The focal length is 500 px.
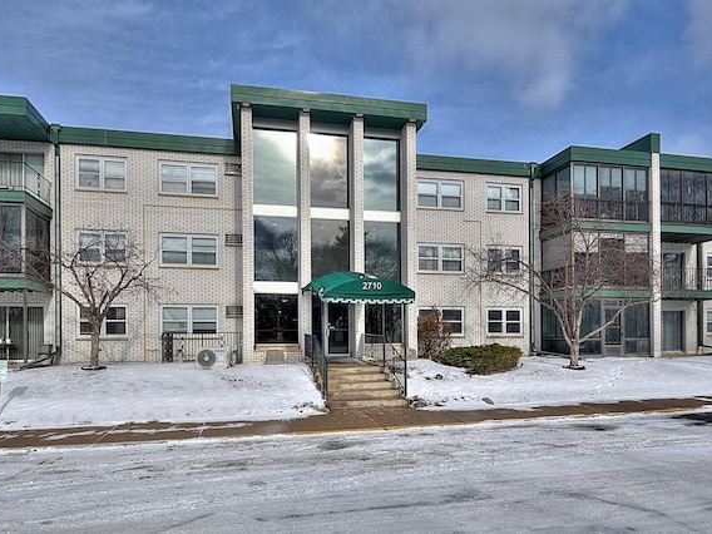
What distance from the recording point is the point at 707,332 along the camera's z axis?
25.3m

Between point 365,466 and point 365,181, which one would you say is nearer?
point 365,466

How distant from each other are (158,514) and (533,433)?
24.5 ft

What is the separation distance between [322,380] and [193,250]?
8612 mm

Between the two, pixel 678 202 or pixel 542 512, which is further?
pixel 678 202

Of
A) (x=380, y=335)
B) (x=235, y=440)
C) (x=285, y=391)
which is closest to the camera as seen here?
(x=235, y=440)

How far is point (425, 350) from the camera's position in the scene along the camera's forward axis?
19.9m

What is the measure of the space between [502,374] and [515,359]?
110 cm

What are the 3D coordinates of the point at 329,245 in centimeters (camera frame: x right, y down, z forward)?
(-102, -83, 1868)

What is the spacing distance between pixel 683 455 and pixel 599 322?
559 inches

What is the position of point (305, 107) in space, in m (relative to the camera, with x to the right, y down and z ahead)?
(-1.83, -5.76, 17.87)

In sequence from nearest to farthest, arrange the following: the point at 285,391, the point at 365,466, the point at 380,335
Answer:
the point at 365,466 < the point at 285,391 < the point at 380,335

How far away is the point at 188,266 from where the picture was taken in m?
19.2

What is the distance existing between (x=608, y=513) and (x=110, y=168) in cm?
1902

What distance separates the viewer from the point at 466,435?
33.1 ft

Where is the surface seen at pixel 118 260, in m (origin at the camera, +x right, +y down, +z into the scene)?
(-8.29, -0.24, 17.12)

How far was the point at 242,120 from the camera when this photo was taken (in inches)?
693

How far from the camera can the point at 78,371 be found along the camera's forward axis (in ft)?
48.8

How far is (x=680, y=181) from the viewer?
76.1ft

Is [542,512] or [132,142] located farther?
[132,142]

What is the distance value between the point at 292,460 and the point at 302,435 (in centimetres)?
190

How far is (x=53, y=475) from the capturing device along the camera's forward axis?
736cm

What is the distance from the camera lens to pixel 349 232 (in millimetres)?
18984
